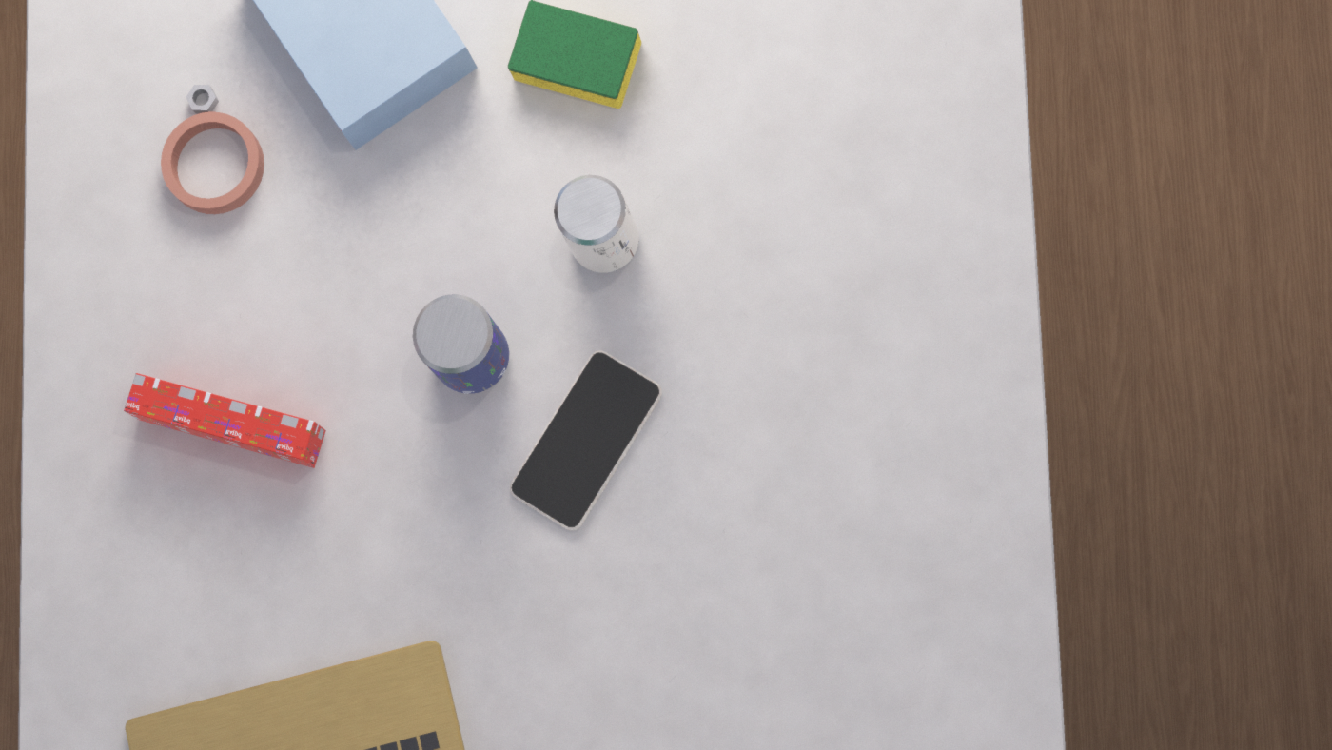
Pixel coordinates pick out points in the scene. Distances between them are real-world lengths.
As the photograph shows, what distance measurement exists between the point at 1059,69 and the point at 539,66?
1070 millimetres

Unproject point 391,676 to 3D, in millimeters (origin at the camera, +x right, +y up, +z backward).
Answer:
(-254, -279, -2632)

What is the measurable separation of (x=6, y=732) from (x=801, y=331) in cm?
137.9

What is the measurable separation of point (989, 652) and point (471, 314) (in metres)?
0.565

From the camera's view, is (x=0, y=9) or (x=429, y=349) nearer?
(x=429, y=349)

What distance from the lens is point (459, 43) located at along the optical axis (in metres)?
2.682

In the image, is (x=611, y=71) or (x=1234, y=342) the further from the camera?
(x=1234, y=342)

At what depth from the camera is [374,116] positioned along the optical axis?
2694mm

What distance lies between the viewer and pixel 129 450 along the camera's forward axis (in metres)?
2.708

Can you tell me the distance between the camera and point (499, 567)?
104.46 inches

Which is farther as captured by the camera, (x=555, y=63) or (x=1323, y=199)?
(x=1323, y=199)

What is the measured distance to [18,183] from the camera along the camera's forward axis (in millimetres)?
3675

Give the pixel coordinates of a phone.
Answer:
(585, 440)

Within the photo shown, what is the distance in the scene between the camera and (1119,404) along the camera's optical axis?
3.485 metres

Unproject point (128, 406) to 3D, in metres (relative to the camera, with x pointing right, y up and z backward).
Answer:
(-0.504, -0.030, -2.664)

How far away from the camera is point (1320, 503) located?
135.44 inches

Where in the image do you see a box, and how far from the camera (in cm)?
[225, 420], 265.3 cm

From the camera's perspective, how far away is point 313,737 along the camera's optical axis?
2628 millimetres

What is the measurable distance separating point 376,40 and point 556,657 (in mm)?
606
